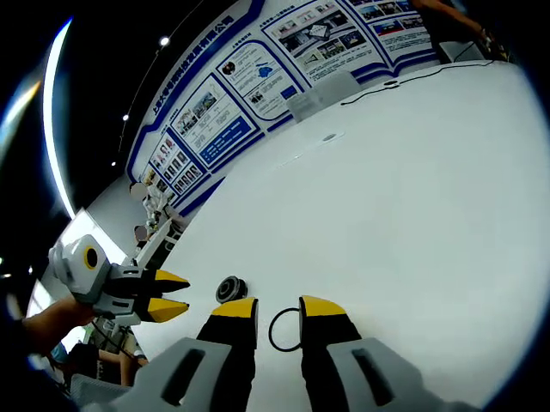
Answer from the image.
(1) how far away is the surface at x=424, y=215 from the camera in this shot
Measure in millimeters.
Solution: Close to 131 millimeters.
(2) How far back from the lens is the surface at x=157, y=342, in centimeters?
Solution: 23.3 centimeters, roughly.
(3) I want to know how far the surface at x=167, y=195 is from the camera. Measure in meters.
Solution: The surface at x=167, y=195 sits about 3.368 meters away.
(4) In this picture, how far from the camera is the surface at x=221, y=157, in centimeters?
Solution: It's 257.4 centimeters away.
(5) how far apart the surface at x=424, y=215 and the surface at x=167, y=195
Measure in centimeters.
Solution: Around 412.2 centimeters, point to point.
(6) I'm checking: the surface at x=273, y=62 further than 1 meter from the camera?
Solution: Yes
